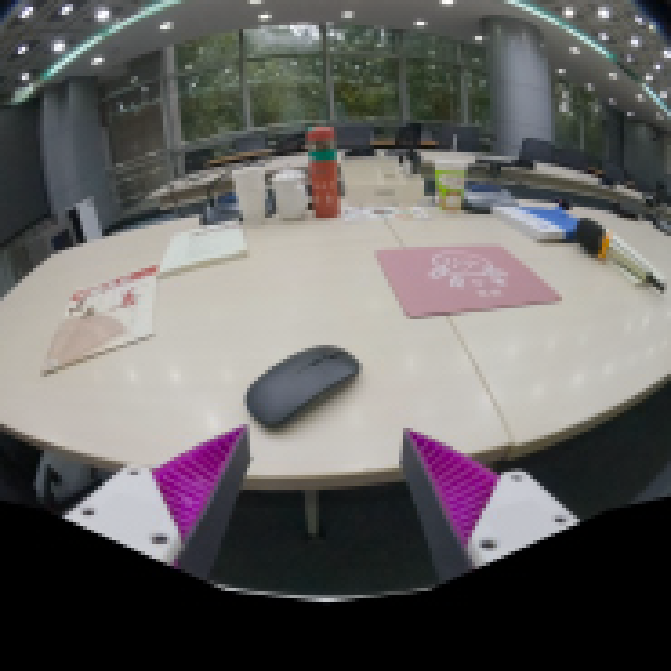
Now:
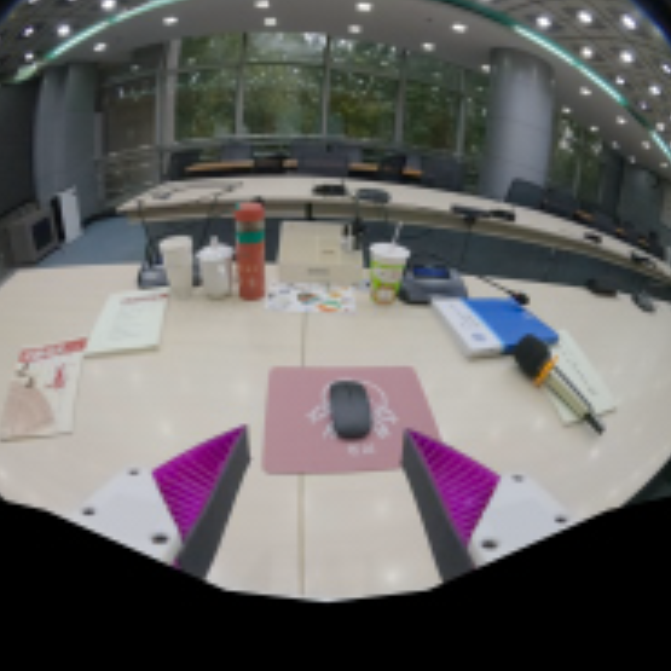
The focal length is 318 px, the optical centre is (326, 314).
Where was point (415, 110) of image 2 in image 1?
[415, 90]
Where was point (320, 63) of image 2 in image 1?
[319, 51]
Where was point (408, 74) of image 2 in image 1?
[405, 53]
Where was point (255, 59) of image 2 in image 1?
[253, 56]
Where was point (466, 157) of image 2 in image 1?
[475, 124]
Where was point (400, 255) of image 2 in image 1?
[461, 164]
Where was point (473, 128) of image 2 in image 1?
[474, 101]
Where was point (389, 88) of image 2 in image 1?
[387, 71]
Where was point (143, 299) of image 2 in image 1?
[213, 230]
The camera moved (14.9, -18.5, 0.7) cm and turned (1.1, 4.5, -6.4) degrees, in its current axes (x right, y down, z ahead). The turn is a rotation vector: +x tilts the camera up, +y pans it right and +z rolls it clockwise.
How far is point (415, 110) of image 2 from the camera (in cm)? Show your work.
Match in image 1: (415, 90)
Lens distortion: too large to triangulate
Depth by eye ≈ 459.1 cm
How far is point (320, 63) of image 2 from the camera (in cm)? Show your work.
Match in image 1: (319, 51)
Lens distortion: too large to triangulate
Depth by eye ≈ 399.1 cm
